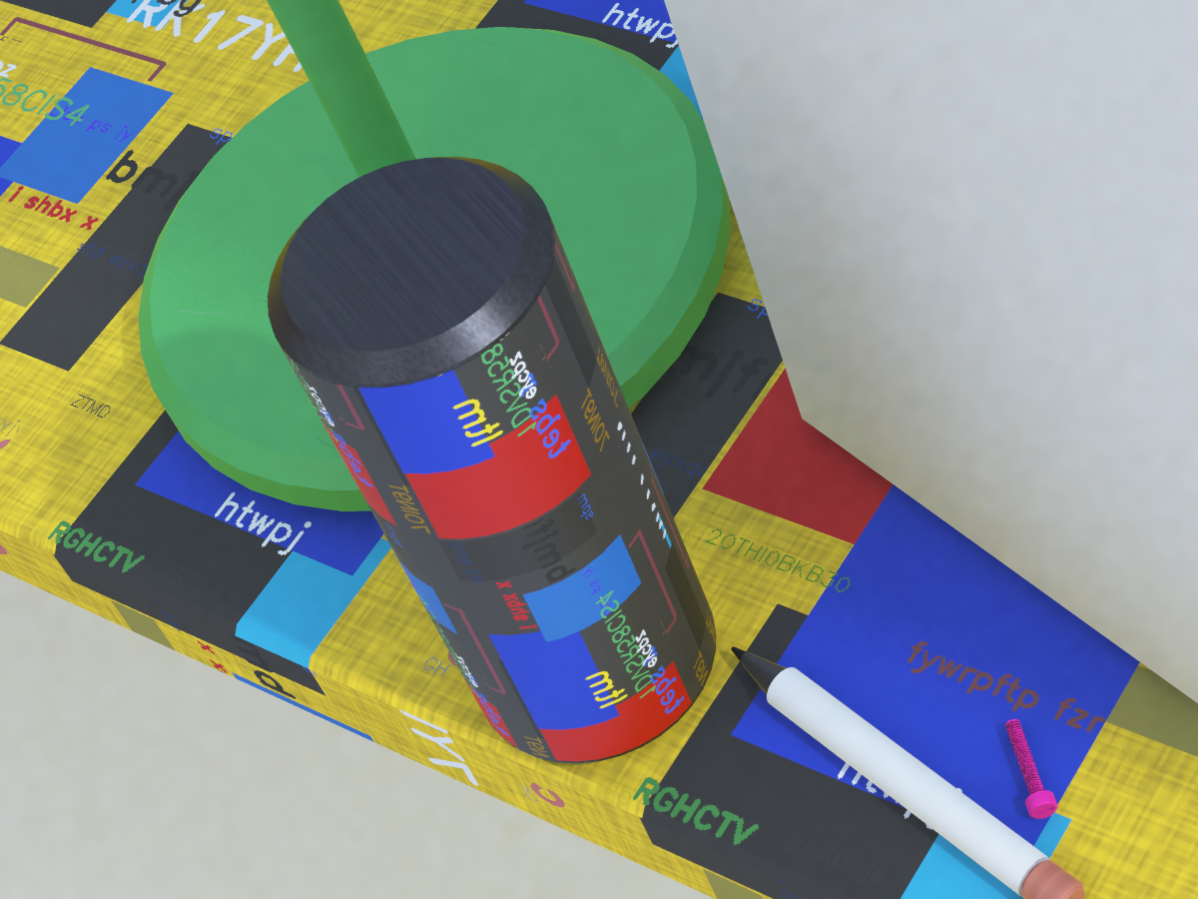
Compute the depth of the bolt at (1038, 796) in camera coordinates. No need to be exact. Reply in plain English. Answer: The scene depth at the bolt at (1038, 796) is 513 millimetres.
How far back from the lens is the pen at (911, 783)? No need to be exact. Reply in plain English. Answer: The estimated depth of the pen at (911, 783) from the camera is 519 millimetres.
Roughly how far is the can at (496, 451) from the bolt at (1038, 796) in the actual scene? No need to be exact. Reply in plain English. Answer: The straight-line distance between the can at (496, 451) and the bolt at (1038, 796) is 130 millimetres.
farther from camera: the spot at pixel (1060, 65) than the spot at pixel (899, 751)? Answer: No
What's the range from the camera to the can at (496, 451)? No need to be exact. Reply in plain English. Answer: The depth of the can at (496, 451) is 470 millimetres.
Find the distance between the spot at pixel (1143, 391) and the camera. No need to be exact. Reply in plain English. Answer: From the lens, the spot at pixel (1143, 391) is about 446 millimetres away.
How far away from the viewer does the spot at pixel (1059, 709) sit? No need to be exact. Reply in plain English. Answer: The spot at pixel (1059, 709) appears at a camera distance of 531 millimetres.
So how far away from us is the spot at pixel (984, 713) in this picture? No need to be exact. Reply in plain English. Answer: The spot at pixel (984, 713) appears at a camera distance of 535 millimetres.
